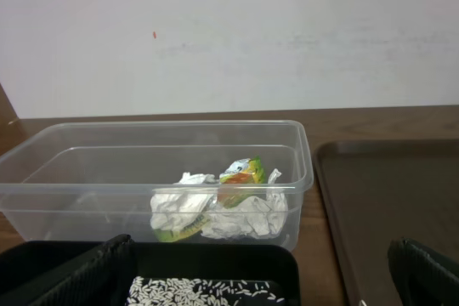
1. Must the end effector translate rightward to align with the dark brown serving tray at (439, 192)? True or false?
True
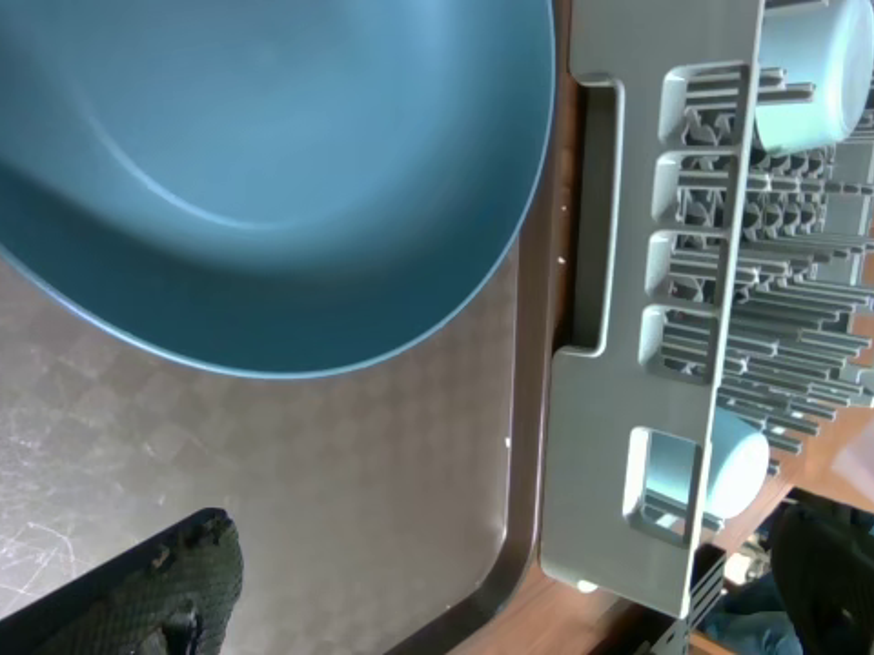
2. Must the end effector translate rightward to align with the dishwasher rack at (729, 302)? True or false?
True
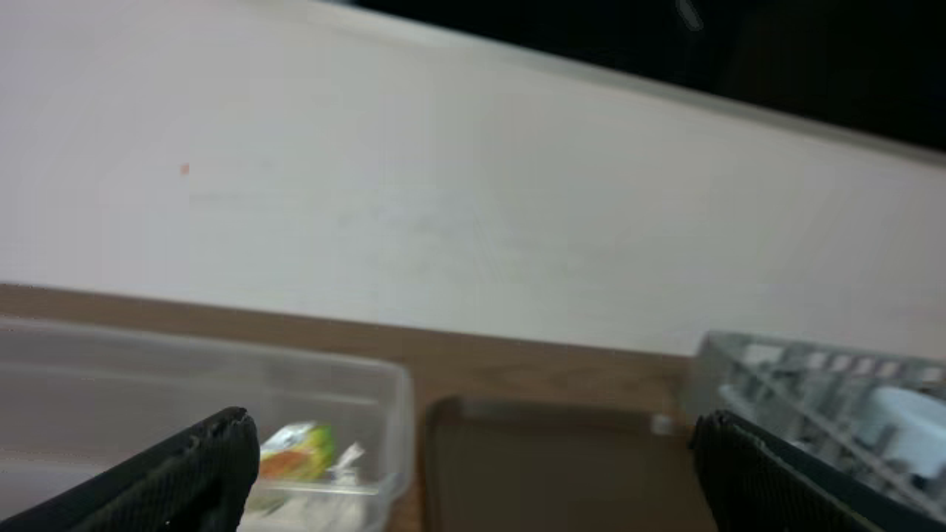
3. Must the end effector translate rightward to align with the dark brown serving tray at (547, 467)? True or false?
True
